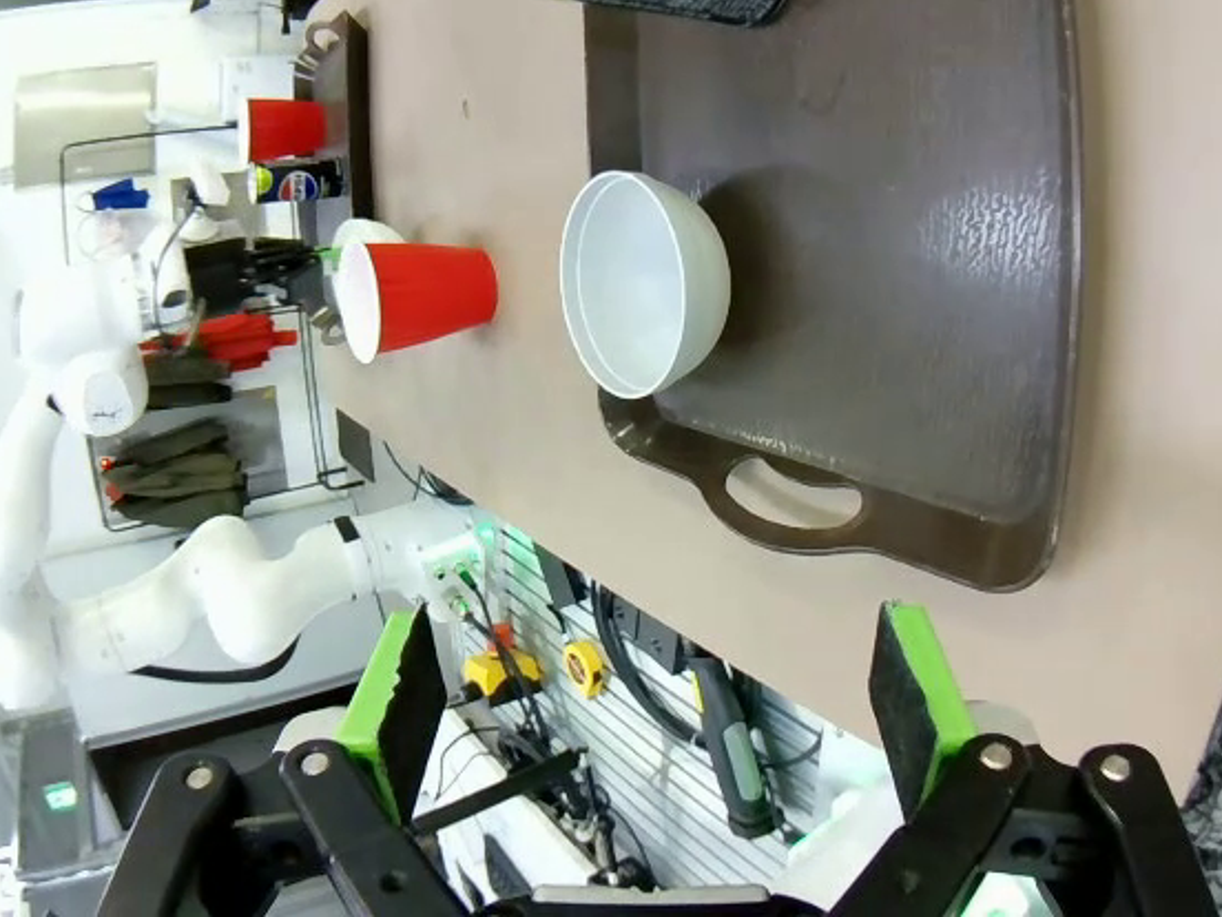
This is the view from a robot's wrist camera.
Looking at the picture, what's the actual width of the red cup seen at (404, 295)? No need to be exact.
8 centimeters.
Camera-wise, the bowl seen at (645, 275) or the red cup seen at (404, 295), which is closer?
The bowl.
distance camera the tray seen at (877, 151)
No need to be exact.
32 centimeters.
